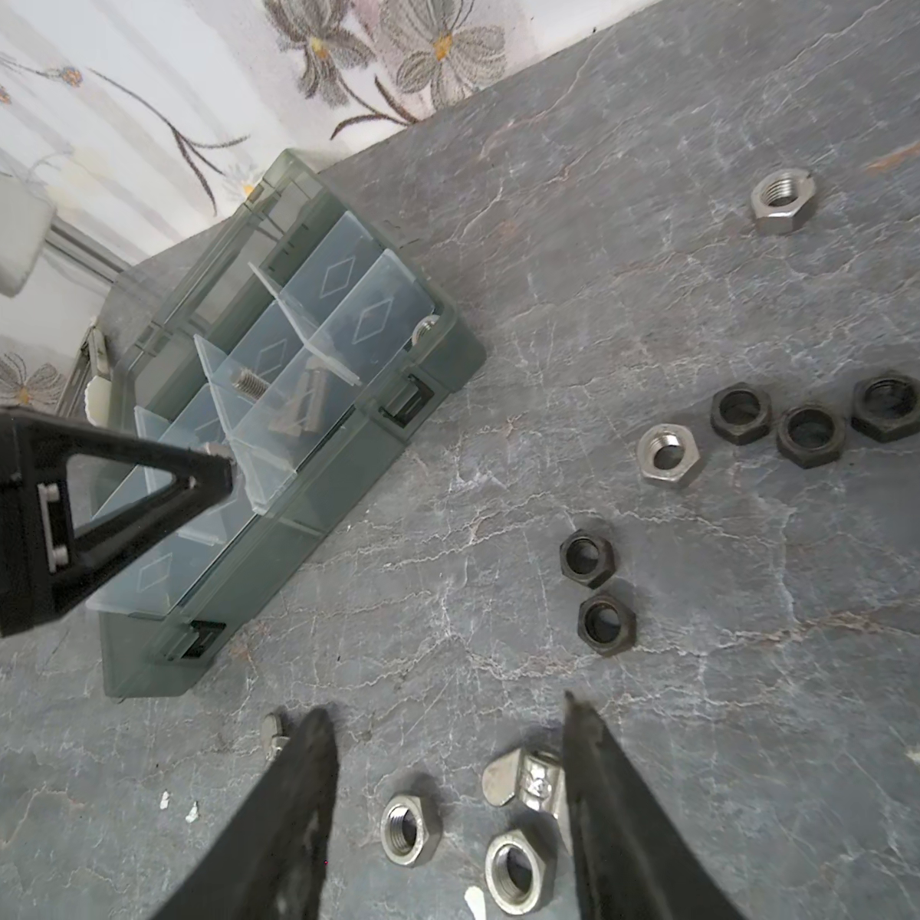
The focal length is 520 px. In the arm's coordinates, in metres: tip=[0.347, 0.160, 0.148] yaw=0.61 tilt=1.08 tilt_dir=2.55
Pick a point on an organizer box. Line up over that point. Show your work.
Organizer box: at (367, 469)
Spot straight below the gripper: (646, 740)
Error right in the image ≈ -0.129 m
Error up in the image ≈ 0.133 m
Image right, in the arm's axes = (cos(yaw), sin(yaw)) = (cos(0.61), sin(0.61)) = (0.820, 0.573)
Image up, in the arm's axes = (-sin(yaw), cos(yaw)) = (-0.573, 0.820)
Move = error right × image right + error up × image up = -0.129 × (0.820, 0.573) + 0.133 × (-0.573, 0.820) = (-0.182, 0.035) m
Goal = tip + move = (0.347, 0.160) + (-0.182, 0.035) = (0.165, 0.195) m
Distance to move = √((-0.182)² + 0.035²) = 0.185 m
Lined up before the move (within 0.02 m)? 0.185 ≥ 0.02, so no
